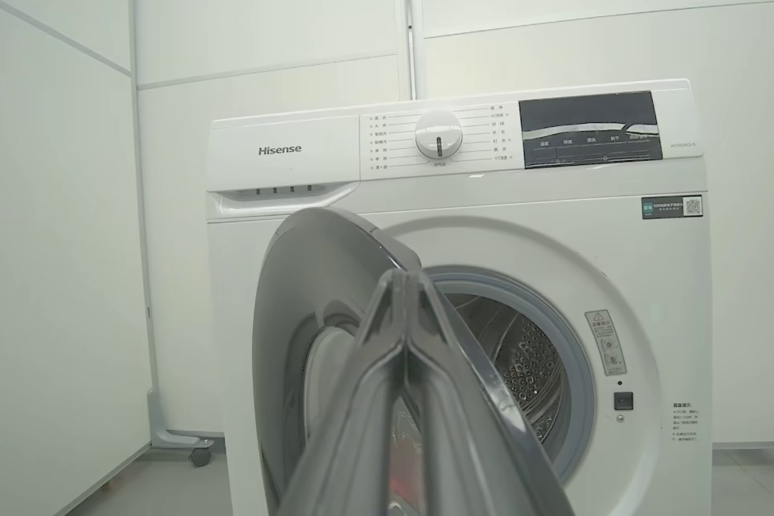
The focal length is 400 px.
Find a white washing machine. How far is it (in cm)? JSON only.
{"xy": [535, 187], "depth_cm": 44.2}
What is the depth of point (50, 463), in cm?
85.2
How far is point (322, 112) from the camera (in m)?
0.49
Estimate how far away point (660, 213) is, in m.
0.43
